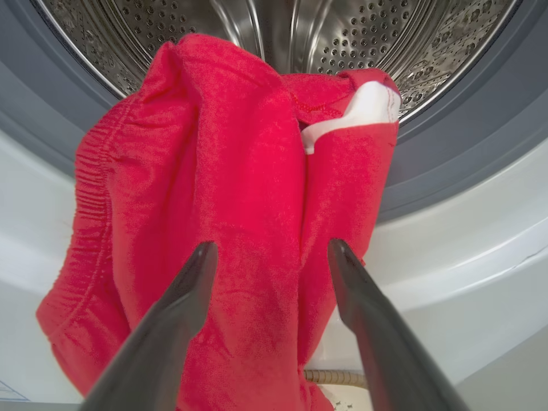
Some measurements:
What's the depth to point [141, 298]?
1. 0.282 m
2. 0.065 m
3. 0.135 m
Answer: 3
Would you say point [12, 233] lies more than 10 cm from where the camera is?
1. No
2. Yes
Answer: 2
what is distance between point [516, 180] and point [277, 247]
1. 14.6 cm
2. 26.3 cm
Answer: 1
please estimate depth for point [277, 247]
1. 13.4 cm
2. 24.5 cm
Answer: 1
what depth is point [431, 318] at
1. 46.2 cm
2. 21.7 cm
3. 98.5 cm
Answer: 2
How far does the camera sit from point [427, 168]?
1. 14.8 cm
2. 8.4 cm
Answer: 1
